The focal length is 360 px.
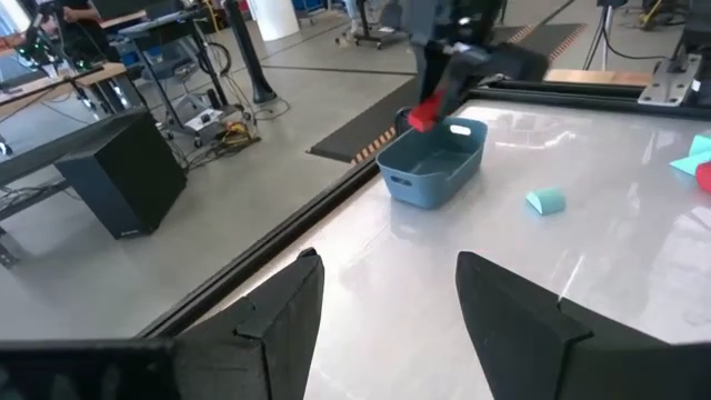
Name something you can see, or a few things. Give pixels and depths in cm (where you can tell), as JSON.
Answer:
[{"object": "block", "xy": [423, 116], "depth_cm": 40.4}, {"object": "tray", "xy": [433, 169]}]

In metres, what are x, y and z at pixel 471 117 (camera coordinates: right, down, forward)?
(0.209, -0.160, 0.666)

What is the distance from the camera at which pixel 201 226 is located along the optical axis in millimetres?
2224

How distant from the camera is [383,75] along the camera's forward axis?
358.4 centimetres

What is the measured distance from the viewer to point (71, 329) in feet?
5.784

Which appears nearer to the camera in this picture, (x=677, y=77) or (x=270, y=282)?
(x=270, y=282)

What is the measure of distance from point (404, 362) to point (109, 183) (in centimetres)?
227.0

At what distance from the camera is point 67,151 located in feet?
6.888

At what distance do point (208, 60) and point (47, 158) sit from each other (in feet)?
5.303

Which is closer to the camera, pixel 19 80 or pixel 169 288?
pixel 169 288

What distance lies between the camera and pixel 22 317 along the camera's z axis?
1915 millimetres

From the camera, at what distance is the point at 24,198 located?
262.0 centimetres

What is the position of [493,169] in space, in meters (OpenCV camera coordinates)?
(0.197, -0.049, 0.525)

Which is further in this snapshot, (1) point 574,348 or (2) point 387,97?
(2) point 387,97

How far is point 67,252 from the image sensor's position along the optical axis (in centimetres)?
233.3

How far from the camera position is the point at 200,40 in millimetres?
3156

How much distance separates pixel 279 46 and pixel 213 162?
308.9 cm

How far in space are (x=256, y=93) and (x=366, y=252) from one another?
11.713 ft
